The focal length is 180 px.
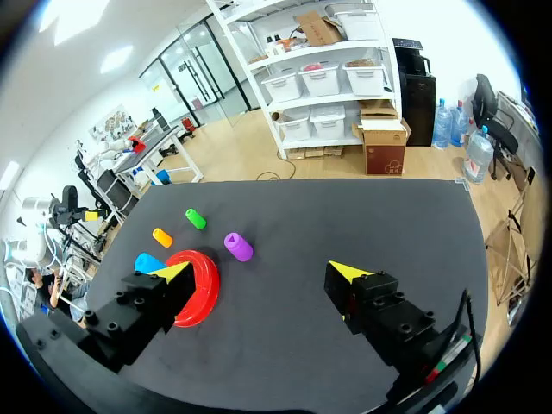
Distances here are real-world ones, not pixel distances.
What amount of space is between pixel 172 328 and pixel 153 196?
1.945 ft

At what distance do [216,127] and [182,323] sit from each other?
3.860 meters

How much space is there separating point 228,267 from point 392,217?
318 mm

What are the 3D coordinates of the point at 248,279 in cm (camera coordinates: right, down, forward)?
(-3.0, 13.9, 30.1)

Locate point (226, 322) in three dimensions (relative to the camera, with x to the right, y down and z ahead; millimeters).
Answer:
(-67, 206, 256)

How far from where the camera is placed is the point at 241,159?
2167 mm

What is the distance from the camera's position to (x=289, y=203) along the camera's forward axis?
0.384 meters

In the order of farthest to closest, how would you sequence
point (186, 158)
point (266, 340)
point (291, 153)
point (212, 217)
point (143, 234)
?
1. point (186, 158)
2. point (291, 153)
3. point (143, 234)
4. point (212, 217)
5. point (266, 340)

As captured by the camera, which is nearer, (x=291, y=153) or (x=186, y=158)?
(x=291, y=153)

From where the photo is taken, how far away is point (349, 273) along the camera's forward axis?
0.085 meters

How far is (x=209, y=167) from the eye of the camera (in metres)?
2.366

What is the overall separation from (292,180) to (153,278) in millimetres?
374

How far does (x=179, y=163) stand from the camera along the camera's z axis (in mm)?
2802

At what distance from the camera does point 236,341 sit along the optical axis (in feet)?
0.741

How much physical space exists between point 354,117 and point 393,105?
45.1 cm

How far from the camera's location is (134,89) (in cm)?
314.2

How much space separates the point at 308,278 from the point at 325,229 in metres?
0.092

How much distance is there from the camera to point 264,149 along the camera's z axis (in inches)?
83.45

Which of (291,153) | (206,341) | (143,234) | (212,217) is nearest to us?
(206,341)

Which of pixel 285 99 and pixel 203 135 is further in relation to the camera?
pixel 203 135

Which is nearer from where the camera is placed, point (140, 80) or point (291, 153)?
point (291, 153)

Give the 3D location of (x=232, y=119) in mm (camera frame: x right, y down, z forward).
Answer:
(-700, -1722, 3515)

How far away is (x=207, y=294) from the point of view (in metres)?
0.282
